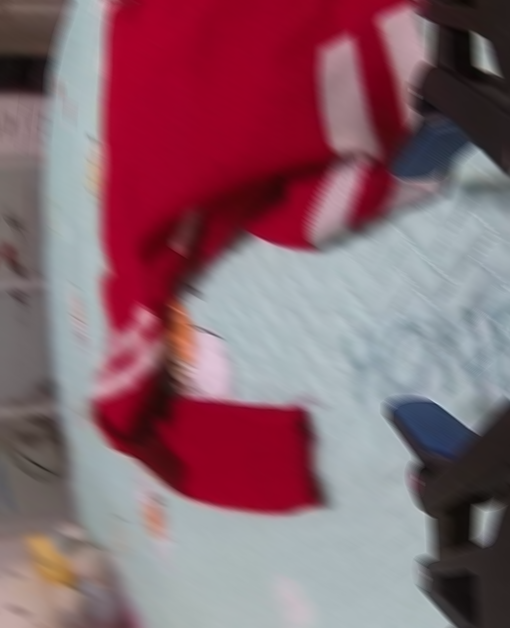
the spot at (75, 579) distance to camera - 104 centimeters
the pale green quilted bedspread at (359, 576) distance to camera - 22 centimeters
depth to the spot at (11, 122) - 204 centimeters
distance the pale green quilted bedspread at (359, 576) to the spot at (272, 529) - 9 centimeters
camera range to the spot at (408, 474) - 19 centimeters
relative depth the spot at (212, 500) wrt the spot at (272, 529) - 6 centimeters
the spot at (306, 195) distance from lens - 21 centimeters
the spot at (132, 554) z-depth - 76 centimeters
